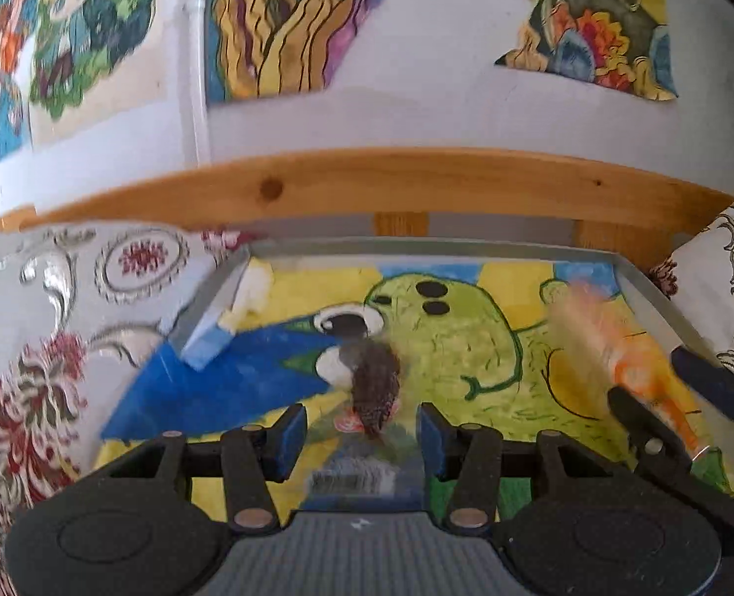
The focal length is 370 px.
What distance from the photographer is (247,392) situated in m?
0.206

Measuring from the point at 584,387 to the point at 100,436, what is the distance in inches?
10.75

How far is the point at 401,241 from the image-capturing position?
0.991ft

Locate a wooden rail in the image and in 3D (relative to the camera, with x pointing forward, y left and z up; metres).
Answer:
(408,177), at (0.281, -0.033, 0.097)

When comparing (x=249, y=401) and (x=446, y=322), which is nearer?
(x=249, y=401)

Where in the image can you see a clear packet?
[376,385]

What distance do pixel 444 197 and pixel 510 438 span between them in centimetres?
19.3

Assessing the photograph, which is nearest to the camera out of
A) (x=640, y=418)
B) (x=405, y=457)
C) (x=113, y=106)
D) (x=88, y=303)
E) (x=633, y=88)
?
(x=640, y=418)

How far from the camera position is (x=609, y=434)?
0.525ft

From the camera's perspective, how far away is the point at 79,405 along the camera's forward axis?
151mm

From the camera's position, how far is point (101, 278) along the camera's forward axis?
20.0cm

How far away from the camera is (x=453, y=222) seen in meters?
0.296

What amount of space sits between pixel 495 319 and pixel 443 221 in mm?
94

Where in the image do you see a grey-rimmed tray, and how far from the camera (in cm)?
(408, 244), 30.2 cm

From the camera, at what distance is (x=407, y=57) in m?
0.293

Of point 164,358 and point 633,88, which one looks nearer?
point 164,358

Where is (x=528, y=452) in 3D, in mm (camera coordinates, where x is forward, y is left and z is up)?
(87, -45, -41)

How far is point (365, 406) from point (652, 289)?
0.819 ft

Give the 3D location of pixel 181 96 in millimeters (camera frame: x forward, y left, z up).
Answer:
(311, 195, 218)

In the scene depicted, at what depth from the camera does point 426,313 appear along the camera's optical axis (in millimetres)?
267
